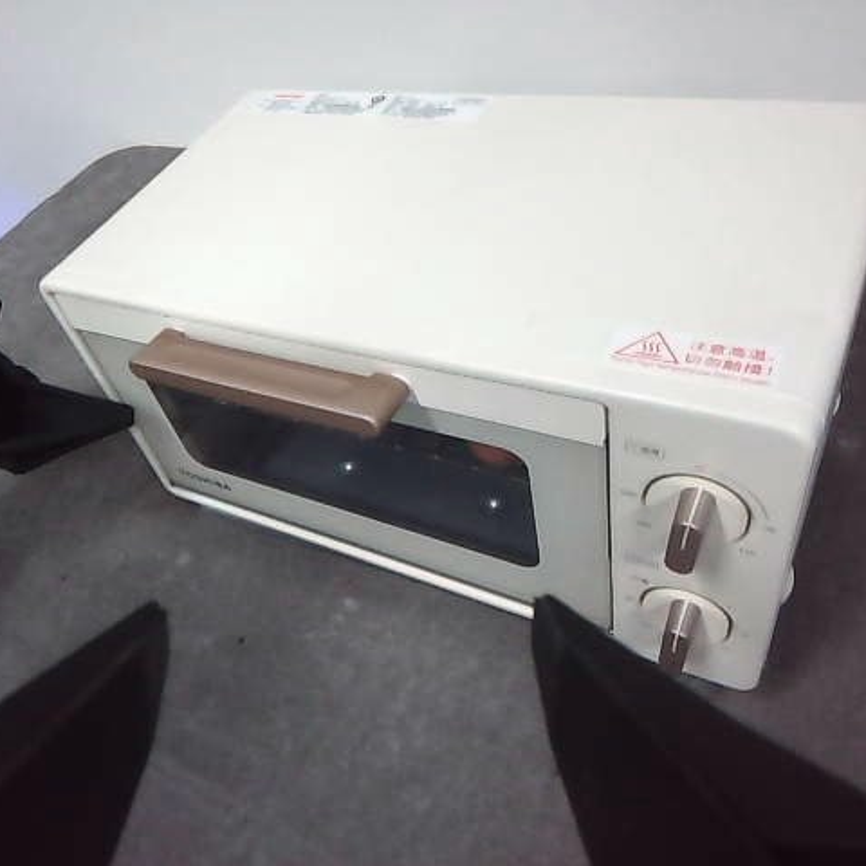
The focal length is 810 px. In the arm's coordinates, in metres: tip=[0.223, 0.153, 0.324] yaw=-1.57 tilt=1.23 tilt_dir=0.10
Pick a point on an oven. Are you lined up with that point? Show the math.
Oven: pixel (479, 217)
Going straight down, the gripper lands: below the picture
Error right in the picture ≈ 0.038 m
Error up in the picture ≈ 0.269 m
Picture right, in the arm's axes = (cos(yaw), sin(yaw)) = (cos(-1.57), sin(-1.57)) = (0.001, -1.000)
Picture up, in the arm's axes = (-sin(yaw), cos(yaw)) = (1.000, 0.001)
Move = error right * picture right + error up * picture up = 0.038 * (0.001, -1.000) + 0.269 * (1.000, 0.001) = (0.269, -0.038) m
Target = tip + move = (0.223, 0.153) + (0.269, -0.038) = (0.492, 0.115) m
Distance to move = sqrt(0.269^2 + (-0.038)^2) = 0.272 m
Lined up (within 0.02 m)? 0.272 >= 0.02, so no
